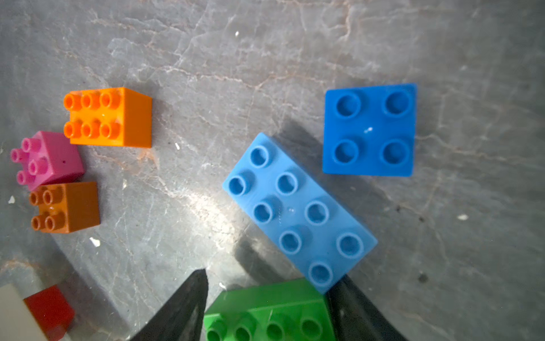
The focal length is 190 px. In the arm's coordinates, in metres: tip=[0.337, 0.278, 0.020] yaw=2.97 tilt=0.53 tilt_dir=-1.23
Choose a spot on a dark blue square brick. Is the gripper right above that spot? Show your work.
Dark blue square brick: pixel (370, 124)
Spot straight below the gripper: (274, 267)
Gap right in the image ≈ 0.042 m
Gap up in the image ≈ 0.067 m
Image right, in the arm's axes = (cos(yaw), sin(yaw)) = (cos(2.97), sin(2.97)) = (-0.985, 0.171)
Image up, in the arm's axes = (-sin(yaw), cos(yaw)) = (-0.171, -0.985)
Move = gap right × image right + gap up × image up = 0.042 × (-0.985, 0.171) + 0.067 × (-0.171, -0.985) = (-0.053, -0.059) m
Target = tip + move = (0.337, 0.278) + (-0.053, -0.059) = (0.284, 0.219) m
Length of the move = √((-0.053)² + (-0.059)²) = 0.079 m
Lined up (within 0.02 m)? 0.079 ≥ 0.02, so no
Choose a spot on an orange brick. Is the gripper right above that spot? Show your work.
Orange brick: pixel (110, 114)
Spot straight below the gripper: (274, 267)
Gap right in the image ≈ -0.095 m
Gap up in the image ≈ 0.080 m
Image right, in the arm's axes = (cos(yaw), sin(yaw)) = (cos(2.97), sin(2.97)) = (-0.985, 0.171)
Image up, in the arm's axes = (-sin(yaw), cos(yaw)) = (-0.171, -0.985)
Move = gap right × image right + gap up × image up = -0.095 × (-0.985, 0.171) + 0.080 × (-0.171, -0.985) = (0.080, -0.095) m
Target = tip + move = (0.337, 0.278) + (0.080, -0.095) = (0.417, 0.183) m
Length of the move = √(0.080² + (-0.095)²) = 0.124 m
Lined up (within 0.02 m)? 0.124 ≥ 0.02, so no
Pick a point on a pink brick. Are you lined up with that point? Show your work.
Pink brick: pixel (48, 158)
Spot straight below the gripper: (274, 267)
Gap right in the image ≈ -0.158 m
Gap up in the image ≈ 0.057 m
Image right, in the arm's axes = (cos(yaw), sin(yaw)) = (cos(2.97), sin(2.97)) = (-0.985, 0.171)
Image up, in the arm's axes = (-sin(yaw), cos(yaw)) = (-0.171, -0.985)
Move = gap right × image right + gap up × image up = -0.158 × (-0.985, 0.171) + 0.057 × (-0.171, -0.985) = (0.146, -0.083) m
Target = tip + move = (0.337, 0.278) + (0.146, -0.083) = (0.483, 0.195) m
Length of the move = √(0.146² + (-0.083)²) = 0.168 m
Lined up (within 0.02 m)? 0.168 ≥ 0.02, so no
